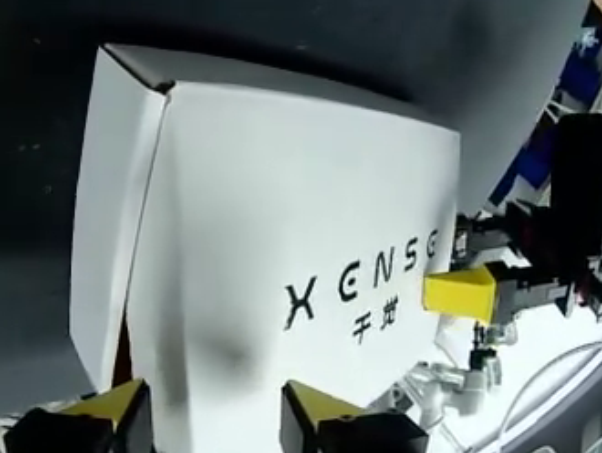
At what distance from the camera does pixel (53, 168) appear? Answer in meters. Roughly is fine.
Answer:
0.11
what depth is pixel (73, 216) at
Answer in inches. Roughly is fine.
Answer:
5
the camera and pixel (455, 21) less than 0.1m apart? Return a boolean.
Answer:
false
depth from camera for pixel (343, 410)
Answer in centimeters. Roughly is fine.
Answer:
9
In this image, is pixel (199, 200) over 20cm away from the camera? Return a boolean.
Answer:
false
